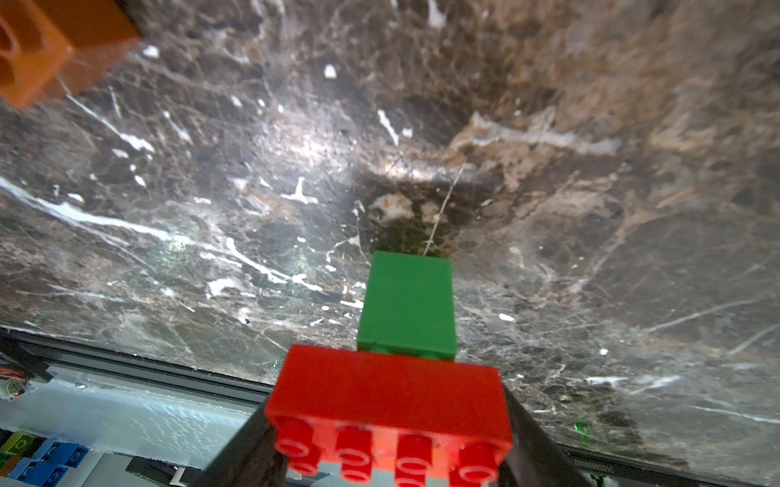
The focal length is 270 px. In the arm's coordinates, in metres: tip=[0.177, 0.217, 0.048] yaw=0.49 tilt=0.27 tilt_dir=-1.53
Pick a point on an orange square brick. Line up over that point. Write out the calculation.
Orange square brick: at (71, 46)
Going straight down, the gripper lands at: (391, 397)
Offset right in the picture ≈ -0.075 m
Offset up in the picture ≈ 0.092 m
Picture right, in the arm's axes = (cos(yaw), sin(yaw)) = (cos(0.49), sin(0.49)) = (0.882, 0.471)
Picture up, in the arm's axes = (-sin(yaw), cos(yaw)) = (-0.471, 0.882)
Move = offset right × picture right + offset up × picture up = -0.075 × (0.882, 0.471) + 0.092 × (-0.471, 0.882) = (-0.109, 0.046) m
Target = tip + move = (0.177, 0.217) + (-0.109, 0.046) = (0.068, 0.263) m
Distance to move = √((-0.109)² + 0.046²) = 0.118 m
Lined up before moving (within 0.02 m)? 0.118 ≥ 0.02, so no
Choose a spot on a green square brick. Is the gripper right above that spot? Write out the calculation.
Green square brick: at (407, 318)
Going straight down, the gripper lands at: (391, 397)
Offset right in the picture ≈ 0.003 m
Offset up in the picture ≈ 0.022 m
Picture right, in the arm's axes = (cos(yaw), sin(yaw)) = (cos(0.49), sin(0.49)) = (0.882, 0.471)
Picture up, in the arm's axes = (-sin(yaw), cos(yaw)) = (-0.471, 0.882)
Move = offset right × picture right + offset up × picture up = 0.003 × (0.882, 0.471) + 0.022 × (-0.471, 0.882) = (-0.008, 0.021) m
Target = tip + move = (0.177, 0.217) + (-0.008, 0.021) = (0.169, 0.238) m
Distance to move = √((-0.008)² + 0.021²) = 0.022 m
Lined up (within 0.02 m)? 0.022 ≥ 0.02, so no
